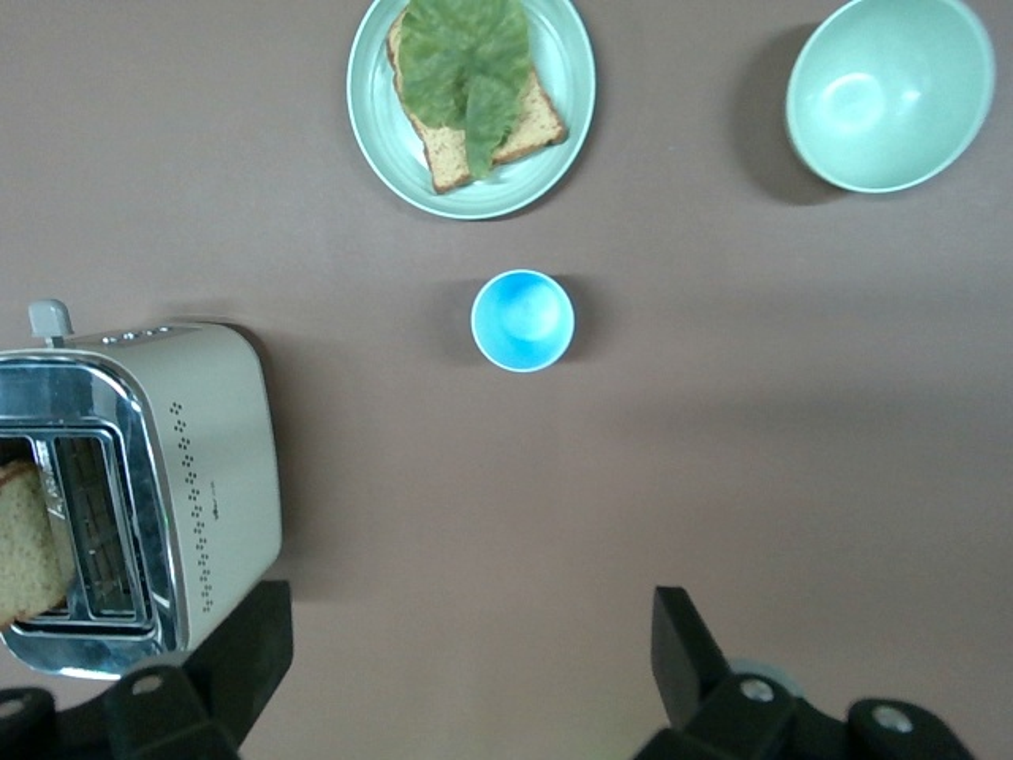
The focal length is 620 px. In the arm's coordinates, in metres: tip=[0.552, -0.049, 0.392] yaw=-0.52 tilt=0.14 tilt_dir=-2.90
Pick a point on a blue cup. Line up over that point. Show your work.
Blue cup: at (523, 312)
Going straight down, the gripper lands at: (544, 375)
Error right in the image ≈ -0.018 m
Error up in the image ≈ 0.057 m
Image right, in the arm's axes = (cos(yaw), sin(yaw)) = (cos(-0.52), sin(-0.52)) = (0.868, -0.497)
Image up, in the arm's axes = (-sin(yaw), cos(yaw)) = (0.497, 0.868)
Move = error right × image right + error up × image up = -0.018 × (0.868, -0.497) + 0.057 × (0.497, 0.868) = (0.013, 0.058) m
New position = tip + move = (0.552, -0.049) + (0.013, 0.058) = (0.565, 0.009) m
Distance to move = √(0.013² + 0.058²) = 0.059 m
Lined up before moving (within 0.02 m)? 0.059 ≥ 0.02, so no
